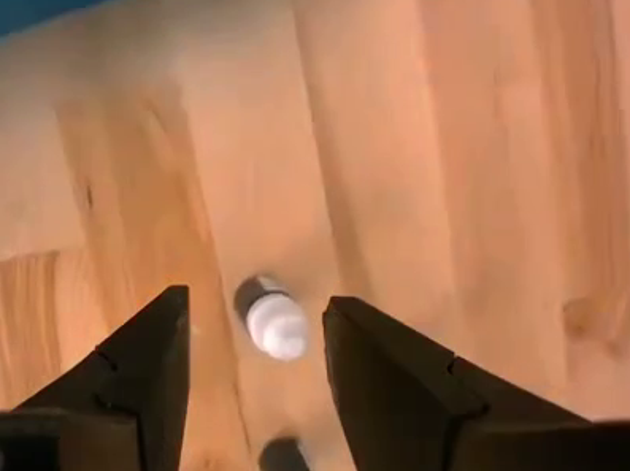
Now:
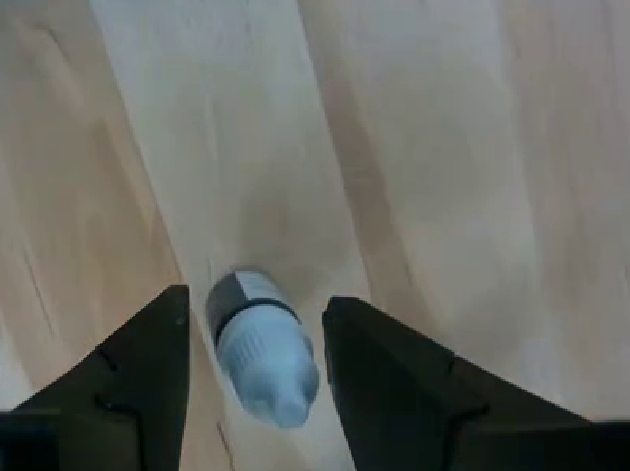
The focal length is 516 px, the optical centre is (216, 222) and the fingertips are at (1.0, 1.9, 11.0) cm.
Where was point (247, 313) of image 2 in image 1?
[269, 295]
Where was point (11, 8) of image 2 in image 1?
[132, 95]
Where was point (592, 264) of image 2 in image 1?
[492, 290]
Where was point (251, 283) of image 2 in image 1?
[268, 281]
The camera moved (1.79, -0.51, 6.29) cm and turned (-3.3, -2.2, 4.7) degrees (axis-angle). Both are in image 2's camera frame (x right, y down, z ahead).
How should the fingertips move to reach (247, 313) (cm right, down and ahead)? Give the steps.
Same point in image 1: (269, 295)
Lens distortion: small
With the camera's turn undone = (269, 295) rotated by (3.3, 2.2, -4.7) degrees = (293, 260)
Parallax in y = 260 - 313 = -53 px
Pixels from centre = 260 - 222 = 38 px
Depth = (focal length * move down - pixels from centre * move ahead) / parallax = (516 * (-0.51) - 38 * 6.29) / (-53) = (-263.16 - 239.02) / (-53) = -502.18 / (-53) = 9.5 cm
Right of the camera = (x - centre x) * depth / focal length = (247 - 216) * 9.5 / 516 = 0.6 cm
Down from the camera = (y - centre y) * depth / focal length = (313 - 222) * 9.5 / 516 = 1.7 cm
Offset = (right, down, depth) - fingertips = (0.6, 1.7, 9.5) - (1.0, 1.9, 11.0) = (-0.4, -0.2, -1.5) cm
Would the fingertips close on that exact spot? yes
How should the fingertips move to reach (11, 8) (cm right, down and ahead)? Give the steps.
Same point in image 1: (132, 95)
Lens distortion: small
With the camera's turn undone = (132, 95) rotated by (3.3, 2.2, -4.7) degrees = (140, 71)
Parallax in x = 140 - 11 = 129 px
Pixels from centre = 140 - 216 = -76 px
Depth = (focal length * move right - pixels from centre * move ahead) / parallax = (516 * 1.79 - (-76) * 6.29) / 129 = (923.64 - (-478.04)) / 129 = 1401.68 / 129 = 10.9 cm
Right of the camera = (x - centre x) * depth / focal length = (11 - 216) * 10.9 / 516 = -4.3 cm
Down from the camera = (y - centre y) * depth / focal length = (8 - 222) * 10.9 / 516 = -4.5 cm
Offset = (right, down, depth) - fingertips = (-4.3, -4.5, 10.9) - (1.0, 1.9, 11.0) = (-5.3, -6.4, -0.1) cm
Would the fingertips close on that exact spot? no
